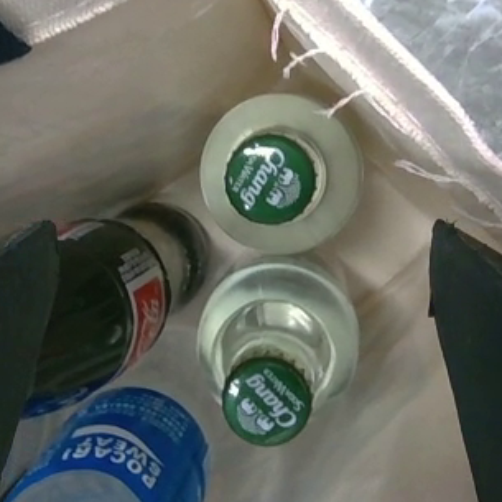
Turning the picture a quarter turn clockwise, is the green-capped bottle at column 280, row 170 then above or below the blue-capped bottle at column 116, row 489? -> Below.
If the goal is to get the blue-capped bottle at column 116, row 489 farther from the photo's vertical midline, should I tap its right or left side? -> Right.
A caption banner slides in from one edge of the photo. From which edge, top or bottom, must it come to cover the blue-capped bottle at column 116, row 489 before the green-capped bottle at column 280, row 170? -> Bottom.
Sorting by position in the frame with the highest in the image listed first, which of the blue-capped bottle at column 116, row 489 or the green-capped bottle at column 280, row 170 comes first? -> The green-capped bottle.
